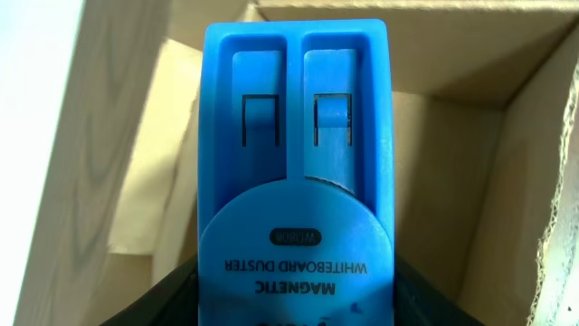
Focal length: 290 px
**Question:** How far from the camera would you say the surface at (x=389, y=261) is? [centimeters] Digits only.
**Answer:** 7.0

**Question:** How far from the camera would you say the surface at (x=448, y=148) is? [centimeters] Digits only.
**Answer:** 18.8

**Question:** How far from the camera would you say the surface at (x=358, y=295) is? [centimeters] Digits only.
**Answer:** 6.9

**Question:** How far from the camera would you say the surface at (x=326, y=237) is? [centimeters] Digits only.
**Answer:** 7.0

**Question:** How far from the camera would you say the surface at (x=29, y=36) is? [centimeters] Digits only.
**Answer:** 35.5

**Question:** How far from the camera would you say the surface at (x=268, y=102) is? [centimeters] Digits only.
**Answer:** 8.2

